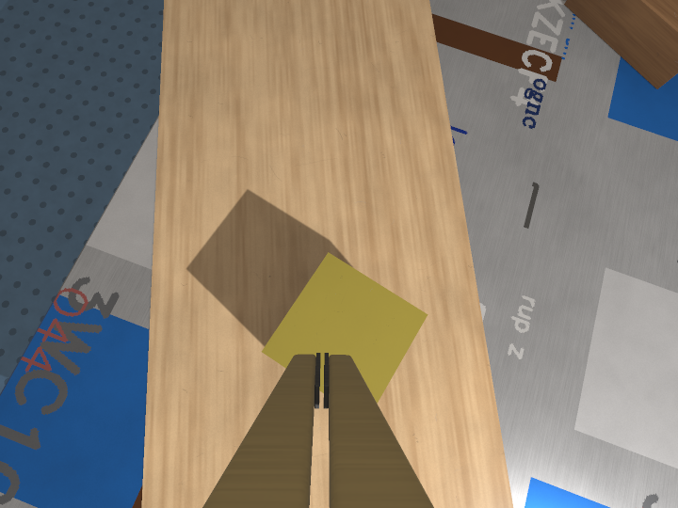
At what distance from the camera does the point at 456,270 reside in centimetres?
29.2

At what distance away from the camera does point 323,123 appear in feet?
1.04

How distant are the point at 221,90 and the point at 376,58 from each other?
12.5 cm

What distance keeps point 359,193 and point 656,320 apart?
8.86 inches

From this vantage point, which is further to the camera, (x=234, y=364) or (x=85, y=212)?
(x=85, y=212)

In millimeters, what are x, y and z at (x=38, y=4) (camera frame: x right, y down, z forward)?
(-1013, -841, 1406)

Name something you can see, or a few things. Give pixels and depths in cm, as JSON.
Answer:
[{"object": "block", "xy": [347, 324], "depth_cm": 21.6}]

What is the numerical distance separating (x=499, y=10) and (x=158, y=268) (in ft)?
1.14

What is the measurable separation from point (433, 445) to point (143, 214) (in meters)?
0.25

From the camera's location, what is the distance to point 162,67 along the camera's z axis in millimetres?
324

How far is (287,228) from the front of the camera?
294mm

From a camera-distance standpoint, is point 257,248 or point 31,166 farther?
point 31,166

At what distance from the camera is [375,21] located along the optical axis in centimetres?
34.6

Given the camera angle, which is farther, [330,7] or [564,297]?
[330,7]

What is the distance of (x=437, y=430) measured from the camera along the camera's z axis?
10.35 inches

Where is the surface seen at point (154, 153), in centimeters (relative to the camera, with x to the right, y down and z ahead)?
(-13.5, -7.3, 30.5)

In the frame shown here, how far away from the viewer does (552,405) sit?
0.889ft

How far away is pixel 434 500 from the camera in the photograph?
252mm
